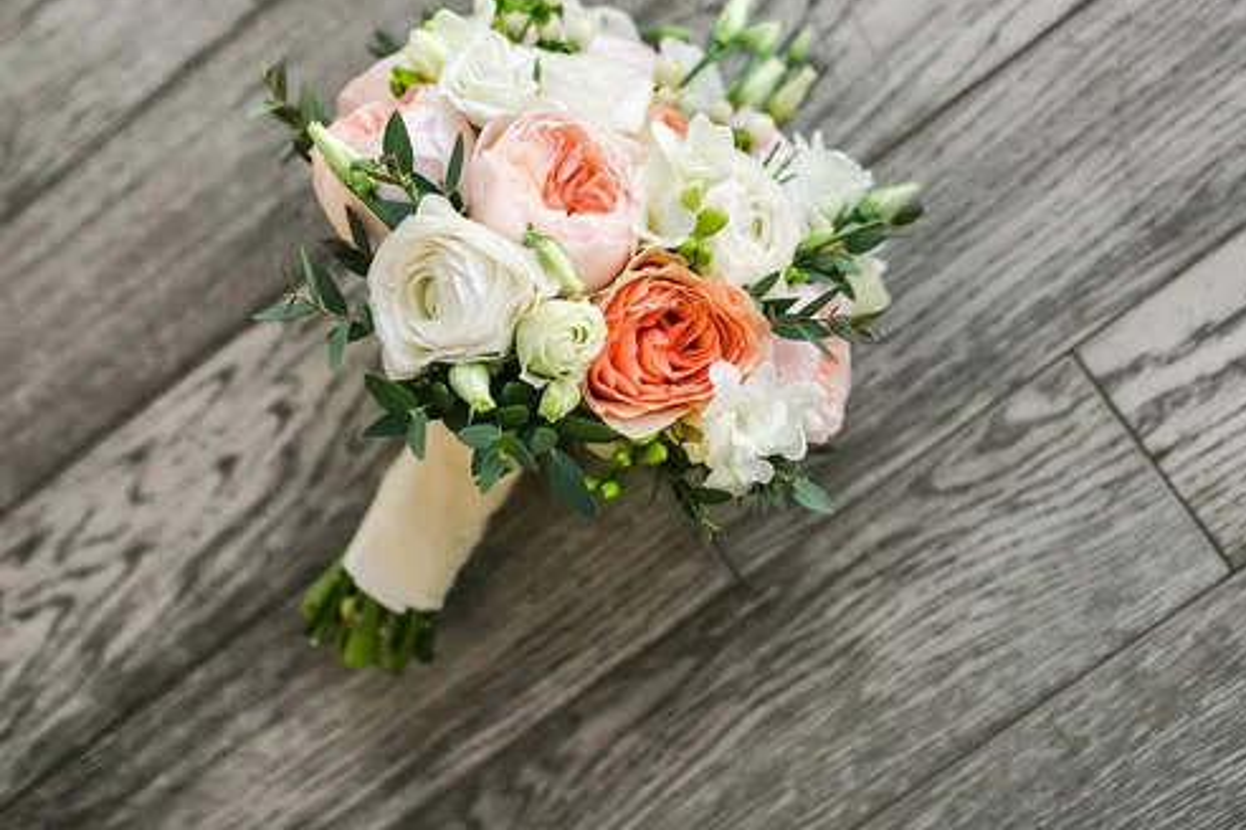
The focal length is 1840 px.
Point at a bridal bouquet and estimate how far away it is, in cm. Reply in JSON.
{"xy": [578, 277], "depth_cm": 72.9}
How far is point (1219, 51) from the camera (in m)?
0.978
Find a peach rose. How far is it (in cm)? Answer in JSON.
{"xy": [669, 342], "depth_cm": 73.1}
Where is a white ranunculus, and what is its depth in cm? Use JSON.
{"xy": [449, 289], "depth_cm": 71.3}
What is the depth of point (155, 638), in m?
1.013
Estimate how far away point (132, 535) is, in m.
1.012
